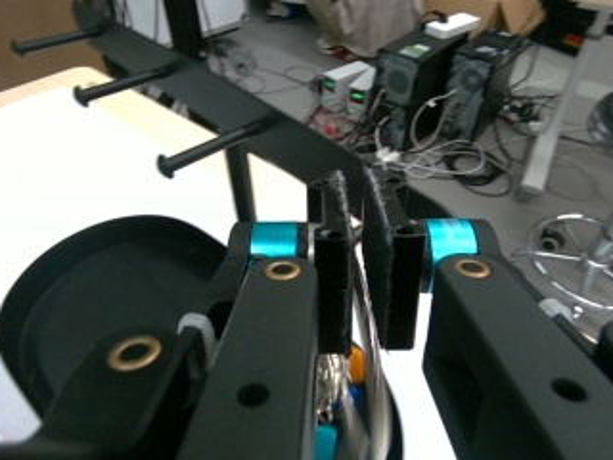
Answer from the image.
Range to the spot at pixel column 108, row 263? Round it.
Around 35 centimetres
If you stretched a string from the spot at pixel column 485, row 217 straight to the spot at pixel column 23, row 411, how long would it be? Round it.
Around 134 centimetres
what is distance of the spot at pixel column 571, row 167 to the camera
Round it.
Around 154 centimetres
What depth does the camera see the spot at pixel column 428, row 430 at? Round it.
Around 25 centimetres
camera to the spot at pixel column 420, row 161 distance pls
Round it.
Around 158 centimetres
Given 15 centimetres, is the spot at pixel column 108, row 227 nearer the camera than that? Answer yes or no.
No
